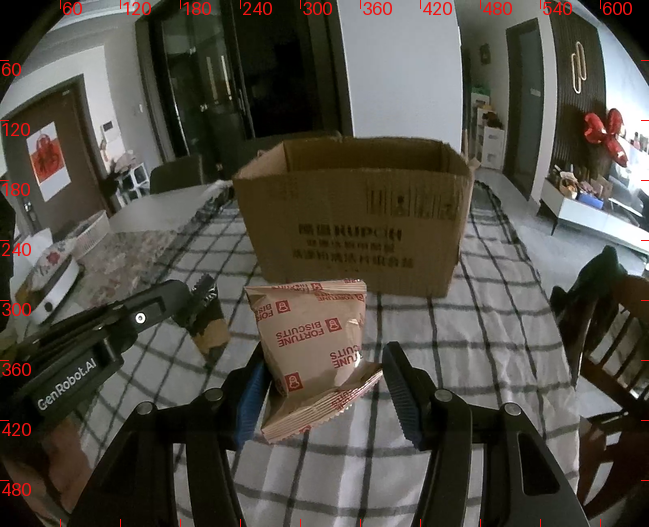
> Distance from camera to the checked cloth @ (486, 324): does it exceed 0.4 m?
No.
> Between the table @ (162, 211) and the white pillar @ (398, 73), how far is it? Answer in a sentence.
The distance is about 1.215 m.
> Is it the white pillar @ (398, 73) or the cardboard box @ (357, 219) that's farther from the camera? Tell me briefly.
Farther: the white pillar
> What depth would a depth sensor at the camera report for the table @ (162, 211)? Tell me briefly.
Looks like 0.654 m.
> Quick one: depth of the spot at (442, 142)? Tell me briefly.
0.265 m, roughly.
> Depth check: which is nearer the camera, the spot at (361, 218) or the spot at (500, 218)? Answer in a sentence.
That's the spot at (361, 218).
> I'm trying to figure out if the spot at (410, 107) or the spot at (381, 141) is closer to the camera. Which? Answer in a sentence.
The spot at (381, 141) sits closer.
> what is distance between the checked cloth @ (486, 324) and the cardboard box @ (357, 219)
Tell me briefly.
About 0.183 m, straight-line.
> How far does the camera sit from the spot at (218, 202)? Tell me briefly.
0.580 m.
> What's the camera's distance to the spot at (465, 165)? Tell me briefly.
Roughly 0.194 m from the viewpoint.
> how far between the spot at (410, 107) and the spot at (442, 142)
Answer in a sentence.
My estimate is 1.053 m.
